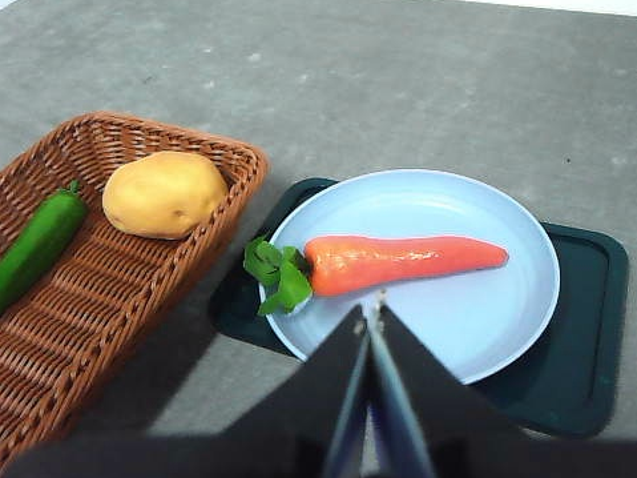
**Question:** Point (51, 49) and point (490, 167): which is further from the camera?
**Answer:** point (51, 49)

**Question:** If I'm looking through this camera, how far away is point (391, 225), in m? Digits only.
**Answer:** 0.449

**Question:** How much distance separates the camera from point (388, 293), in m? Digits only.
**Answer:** 0.411

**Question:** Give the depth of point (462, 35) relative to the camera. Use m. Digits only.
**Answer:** 0.668

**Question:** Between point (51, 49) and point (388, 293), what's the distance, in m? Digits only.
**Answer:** 0.574

